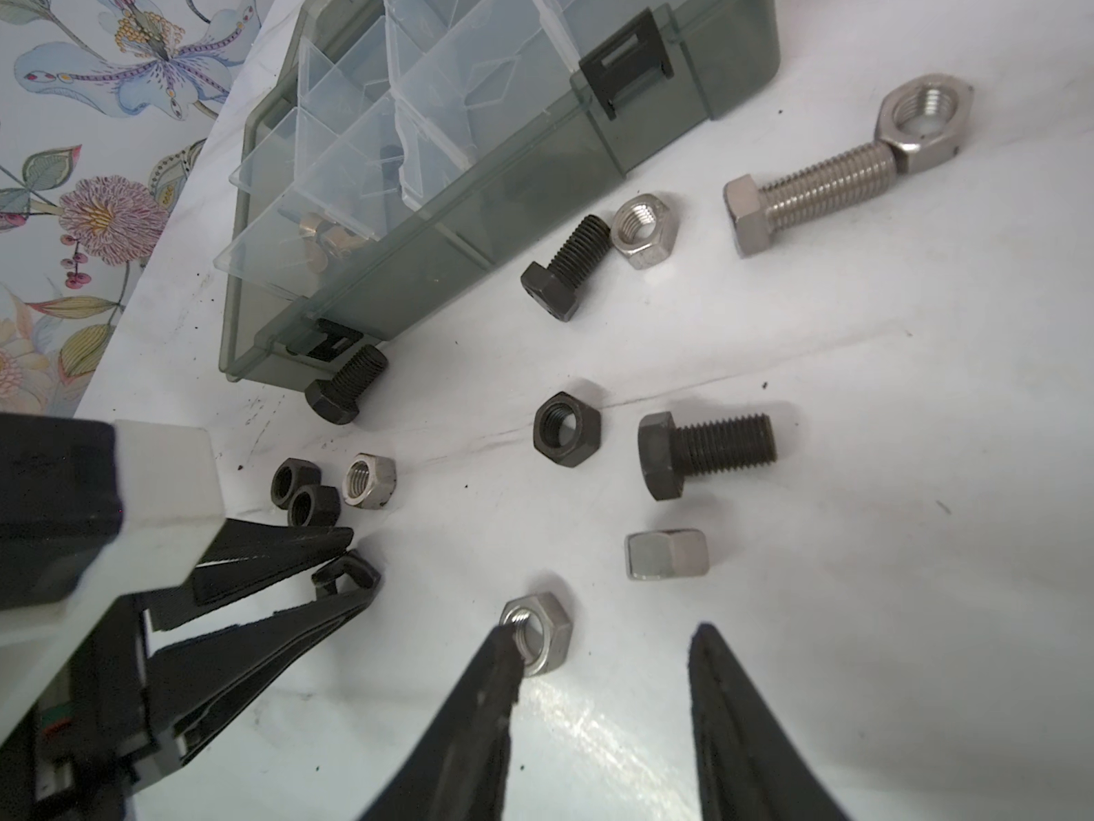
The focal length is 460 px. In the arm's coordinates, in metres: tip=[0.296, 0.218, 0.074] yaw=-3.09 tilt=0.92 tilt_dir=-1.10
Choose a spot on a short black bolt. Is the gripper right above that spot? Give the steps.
Short black bolt: at (736, 443)
Where the gripper would land: (685, 617)
Offset right in the image ≈ 0.024 m
Offset up in the image ≈ 0.046 m
Image right, in the arm's axes = (cos(yaw), sin(yaw)) = (cos(-3.09), sin(-3.09)) = (-0.999, -0.052)
Image up, in the arm's axes = (-sin(yaw), cos(yaw)) = (0.052, -0.999)
Move = offset right × image right + offset up × image up = 0.024 × (-0.999, -0.052) + 0.046 × (0.052, -0.999) = (-0.022, -0.047) m
Target = tip + move = (0.296, 0.218) + (-0.022, -0.047) = (0.274, 0.171) m
Distance to move = √((-0.022)² + (-0.047)²) = 0.052 m
Lined up (within 0.02 m)? 0.052 ≥ 0.02, so no
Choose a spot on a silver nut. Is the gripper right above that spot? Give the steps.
Silver nut: at (924, 110)
Where the gripper would land: (685, 617)
Offset right in the image ≈ 0.092 m
Offset up in the image ≈ 0.141 m
Image right, in the arm's axes = (cos(yaw), sin(yaw)) = (cos(-3.09), sin(-3.09)) = (-0.999, -0.052)
Image up, in the arm's axes = (-sin(yaw), cos(yaw)) = (0.052, -0.999)
Move = offset right × image right + offset up × image up = 0.092 × (-0.999, -0.052) + 0.141 × (0.052, -0.999) = (-0.085, -0.146) m
Target = tip + move = (0.296, 0.218) + (-0.085, -0.146) = (0.211, 0.072) m
Distance to move = √((-0.085)² + (-0.146)²) = 0.169 m
Lined up (within 0.02 m)? 0.169 ≥ 0.02, so no
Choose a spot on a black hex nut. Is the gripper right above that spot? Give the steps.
Black hex nut: at (566, 449)
Where the gripper would land: (685, 617)
Offset right in the image ≈ -0.037 m
Offset up in the image ≈ 0.052 m
Image right, in the arm's axes = (cos(yaw), sin(yaw)) = (cos(-3.09), sin(-3.09)) = (-0.999, -0.052)
Image up, in the arm's axes = (-sin(yaw), cos(yaw)) = (0.052, -0.999)
Move = offset right × image right + offset up × image up = -0.037 × (-0.999, -0.052) + 0.052 × (0.052, -0.999) = (0.040, -0.050) m
Target = tip + move = (0.296, 0.218) + (0.040, -0.050) = (0.336, 0.168) m
Distance to move = √(0.040² + (-0.050)²) = 0.064 m
Lined up (within 0.02 m)? 0.064 ≥ 0.02, so no
